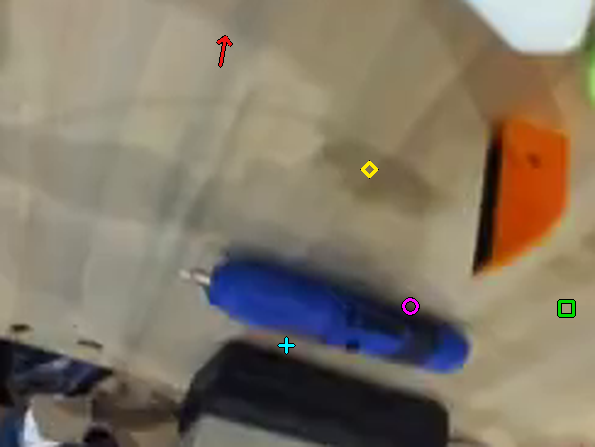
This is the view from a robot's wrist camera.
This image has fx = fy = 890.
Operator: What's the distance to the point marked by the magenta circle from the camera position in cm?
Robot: approx. 68.5 cm
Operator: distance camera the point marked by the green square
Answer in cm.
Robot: approx. 63.6 cm
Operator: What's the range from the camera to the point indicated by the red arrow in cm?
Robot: approx. 45.0 cm
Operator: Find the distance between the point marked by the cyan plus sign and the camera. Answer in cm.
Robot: approx. 81.3 cm
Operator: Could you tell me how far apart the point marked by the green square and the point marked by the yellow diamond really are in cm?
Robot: approx. 20.8 cm
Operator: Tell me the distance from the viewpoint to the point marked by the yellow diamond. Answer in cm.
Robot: approx. 53.0 cm
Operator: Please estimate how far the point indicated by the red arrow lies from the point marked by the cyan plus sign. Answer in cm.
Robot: approx. 41.8 cm
